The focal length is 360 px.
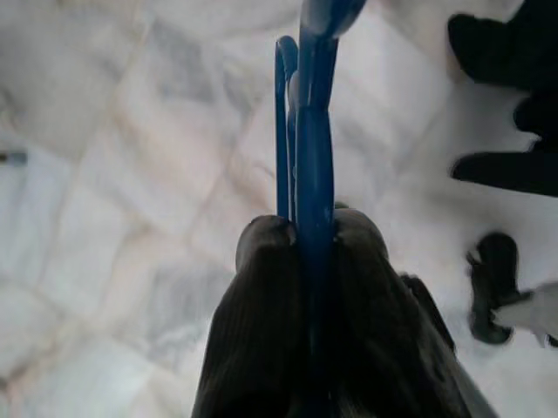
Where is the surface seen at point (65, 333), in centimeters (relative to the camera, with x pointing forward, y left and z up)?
(73.2, 45.3, -25.7)

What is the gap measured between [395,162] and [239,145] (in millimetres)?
279

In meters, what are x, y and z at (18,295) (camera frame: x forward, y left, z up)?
(0.747, 0.563, -0.181)

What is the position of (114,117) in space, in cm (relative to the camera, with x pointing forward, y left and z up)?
(67.7, 32.5, 17.9)

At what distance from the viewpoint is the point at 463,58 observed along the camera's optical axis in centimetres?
58.5

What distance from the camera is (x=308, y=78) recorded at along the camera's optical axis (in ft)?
0.24

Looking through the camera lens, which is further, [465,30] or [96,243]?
[96,243]

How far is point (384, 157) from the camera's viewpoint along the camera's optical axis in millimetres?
619

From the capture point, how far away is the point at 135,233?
68.2cm

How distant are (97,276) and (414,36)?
741mm

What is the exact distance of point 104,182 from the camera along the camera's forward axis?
685 mm

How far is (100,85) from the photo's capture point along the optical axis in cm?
68.3

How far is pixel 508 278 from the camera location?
1.854ft

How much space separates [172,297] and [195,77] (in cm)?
41.6

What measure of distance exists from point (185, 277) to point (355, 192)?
35.6 centimetres

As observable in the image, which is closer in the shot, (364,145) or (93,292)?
(364,145)

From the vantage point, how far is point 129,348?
2.307ft

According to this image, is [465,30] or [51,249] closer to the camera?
[465,30]

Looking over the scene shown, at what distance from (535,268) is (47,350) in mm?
963

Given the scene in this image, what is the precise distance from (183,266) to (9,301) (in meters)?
0.41

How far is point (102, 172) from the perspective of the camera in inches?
26.95
